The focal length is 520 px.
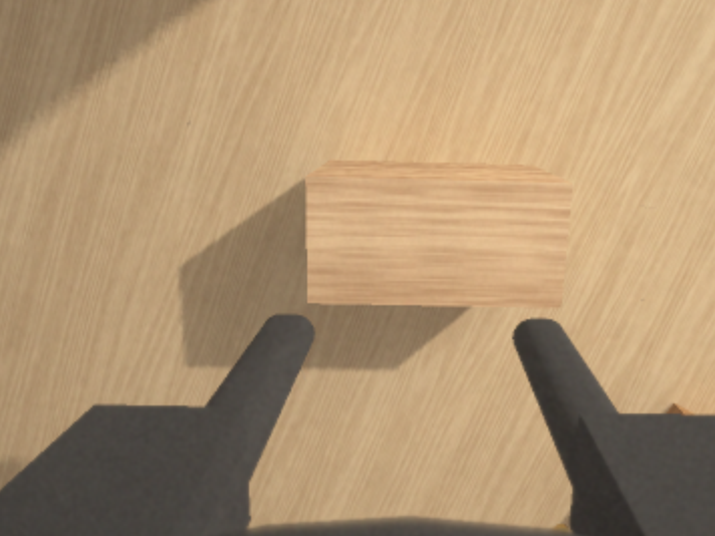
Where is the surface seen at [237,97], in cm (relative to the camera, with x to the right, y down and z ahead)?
(-5.6, -8.3, 25.2)

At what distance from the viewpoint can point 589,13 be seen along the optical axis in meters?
0.223

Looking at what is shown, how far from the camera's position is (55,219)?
0.918ft

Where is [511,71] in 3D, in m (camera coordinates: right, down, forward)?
(0.074, -0.095, 0.235)

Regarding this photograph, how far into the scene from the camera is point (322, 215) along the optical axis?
20.0 centimetres

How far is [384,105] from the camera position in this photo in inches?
9.69

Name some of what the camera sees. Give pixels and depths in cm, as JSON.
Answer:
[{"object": "block", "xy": [436, 233], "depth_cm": 19.8}]

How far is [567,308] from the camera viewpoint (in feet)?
0.879

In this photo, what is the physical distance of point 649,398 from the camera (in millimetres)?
279

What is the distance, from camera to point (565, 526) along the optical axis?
0.305 meters

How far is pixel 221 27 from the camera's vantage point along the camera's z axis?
0.798 feet
